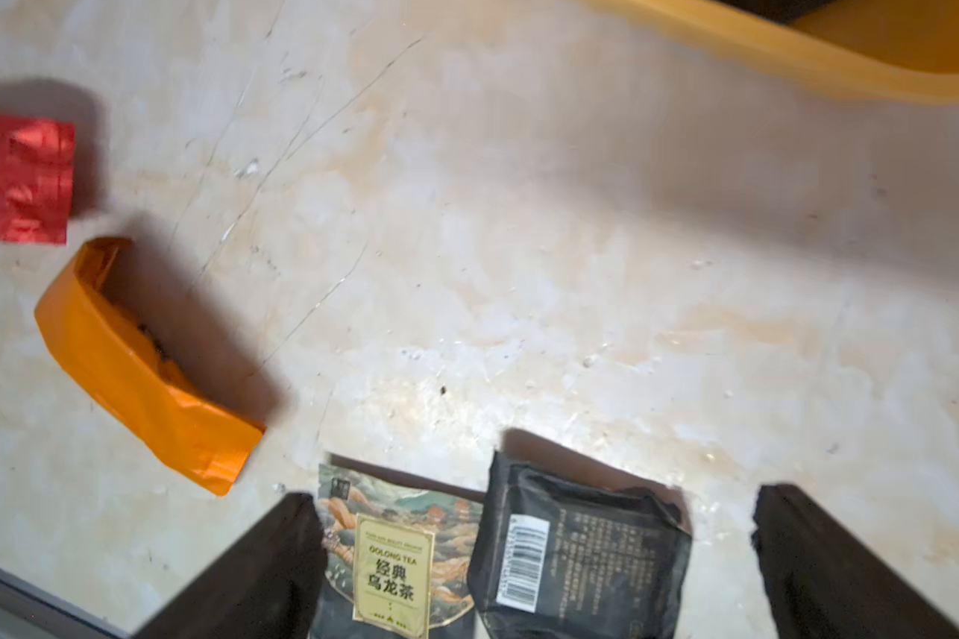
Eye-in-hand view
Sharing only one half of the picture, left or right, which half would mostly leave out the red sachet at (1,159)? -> Right.
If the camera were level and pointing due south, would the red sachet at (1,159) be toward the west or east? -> East.
